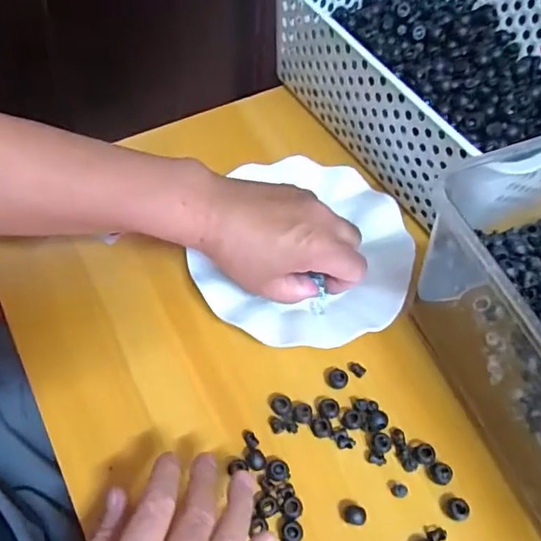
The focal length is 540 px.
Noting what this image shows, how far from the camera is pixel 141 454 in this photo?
0.37 meters

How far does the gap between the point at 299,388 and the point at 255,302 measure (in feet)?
0.26

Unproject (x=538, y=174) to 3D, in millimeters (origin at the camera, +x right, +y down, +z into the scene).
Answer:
(206, -69, 450)

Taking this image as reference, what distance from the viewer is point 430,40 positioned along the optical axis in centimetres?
56.7

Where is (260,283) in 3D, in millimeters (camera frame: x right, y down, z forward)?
(-8, 13, 398)

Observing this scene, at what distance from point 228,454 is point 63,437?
0.13 m

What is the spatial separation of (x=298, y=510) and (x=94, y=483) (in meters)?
0.15

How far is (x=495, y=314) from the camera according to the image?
36.9cm

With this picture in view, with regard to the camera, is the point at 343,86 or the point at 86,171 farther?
the point at 343,86

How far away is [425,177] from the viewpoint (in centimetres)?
46.0

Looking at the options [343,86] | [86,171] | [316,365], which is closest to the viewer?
[86,171]

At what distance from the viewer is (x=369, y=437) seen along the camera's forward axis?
0.39 meters

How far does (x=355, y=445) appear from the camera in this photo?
38.8 cm

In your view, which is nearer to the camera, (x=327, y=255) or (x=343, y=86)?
(x=327, y=255)

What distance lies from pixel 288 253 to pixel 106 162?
134mm

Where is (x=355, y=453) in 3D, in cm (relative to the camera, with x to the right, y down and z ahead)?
(6.1, 13.7, 38.5)

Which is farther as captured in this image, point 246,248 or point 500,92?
point 500,92

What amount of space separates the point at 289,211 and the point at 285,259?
0.108 ft

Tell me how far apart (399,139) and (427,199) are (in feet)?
0.18

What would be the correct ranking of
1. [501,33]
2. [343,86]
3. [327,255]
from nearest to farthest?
[327,255] < [343,86] < [501,33]

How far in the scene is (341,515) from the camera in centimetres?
36.1

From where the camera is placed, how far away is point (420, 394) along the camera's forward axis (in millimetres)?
418

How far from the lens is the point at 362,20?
58.9 centimetres
